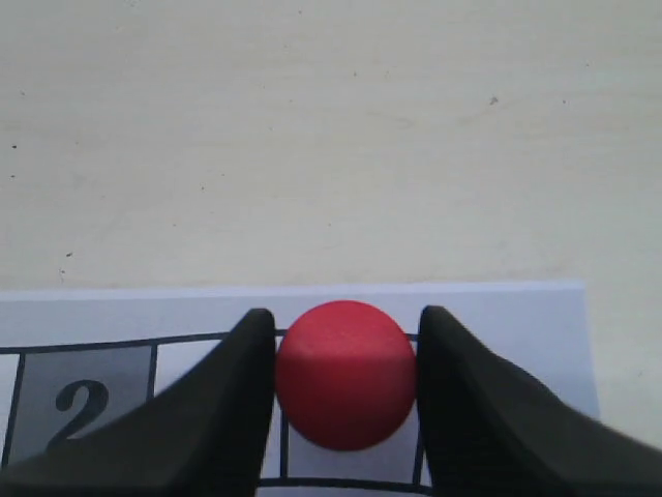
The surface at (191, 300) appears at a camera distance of eighteen centimetres.
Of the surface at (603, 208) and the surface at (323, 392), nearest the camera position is the surface at (323, 392).
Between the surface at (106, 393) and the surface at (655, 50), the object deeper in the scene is the surface at (655, 50).
